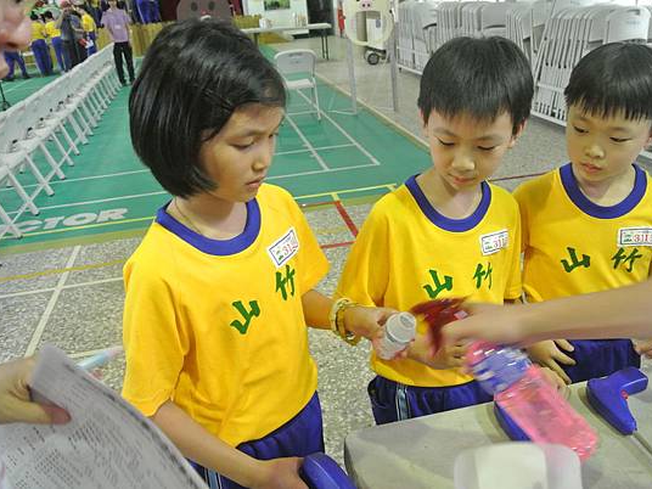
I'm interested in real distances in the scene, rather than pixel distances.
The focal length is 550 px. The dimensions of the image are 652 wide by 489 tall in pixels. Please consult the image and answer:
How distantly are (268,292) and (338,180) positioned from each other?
344cm

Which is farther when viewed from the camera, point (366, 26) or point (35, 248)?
point (366, 26)

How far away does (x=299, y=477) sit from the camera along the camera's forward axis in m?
0.85

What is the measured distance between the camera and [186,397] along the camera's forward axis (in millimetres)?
1005

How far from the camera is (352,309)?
1.12 meters

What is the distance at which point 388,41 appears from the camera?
6152 millimetres

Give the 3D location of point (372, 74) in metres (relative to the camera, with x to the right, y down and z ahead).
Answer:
(0.80, -2.88, 9.26)

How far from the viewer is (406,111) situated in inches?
257

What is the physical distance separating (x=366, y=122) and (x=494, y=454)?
5794 millimetres

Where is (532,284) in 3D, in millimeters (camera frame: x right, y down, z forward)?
(524, 100, 1379)

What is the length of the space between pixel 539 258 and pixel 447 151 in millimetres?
418

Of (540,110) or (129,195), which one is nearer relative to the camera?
(129,195)

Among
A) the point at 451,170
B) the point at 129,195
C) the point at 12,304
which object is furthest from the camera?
the point at 129,195

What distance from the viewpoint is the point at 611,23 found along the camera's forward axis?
168 inches

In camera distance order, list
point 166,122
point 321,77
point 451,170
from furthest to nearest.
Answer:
1. point 321,77
2. point 451,170
3. point 166,122

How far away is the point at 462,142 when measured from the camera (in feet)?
3.66

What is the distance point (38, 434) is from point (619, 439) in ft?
2.70

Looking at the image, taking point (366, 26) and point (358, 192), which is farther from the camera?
point (366, 26)

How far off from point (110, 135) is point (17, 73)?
8996 millimetres

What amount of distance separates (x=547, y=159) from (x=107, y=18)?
8.83 m

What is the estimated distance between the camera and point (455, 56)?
114 cm

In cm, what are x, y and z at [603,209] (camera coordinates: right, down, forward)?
(65, -8, 128)

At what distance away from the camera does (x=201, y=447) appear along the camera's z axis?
91 centimetres
